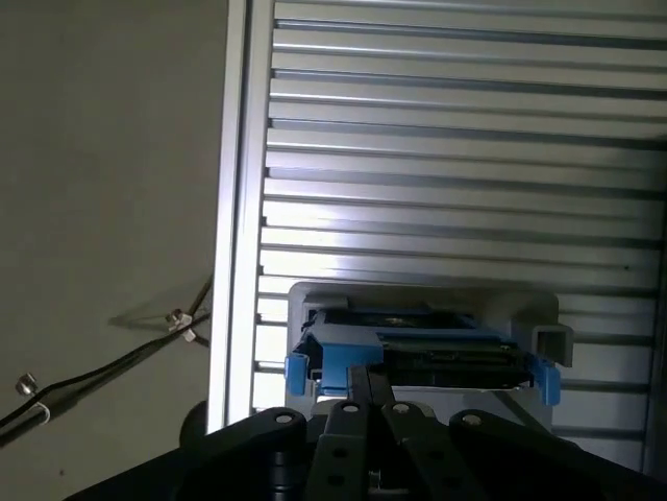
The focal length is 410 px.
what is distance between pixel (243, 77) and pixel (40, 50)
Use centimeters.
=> approx. 117.3 centimeters
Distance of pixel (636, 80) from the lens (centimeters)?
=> approx. 32.7 centimeters
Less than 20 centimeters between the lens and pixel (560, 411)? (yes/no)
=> no
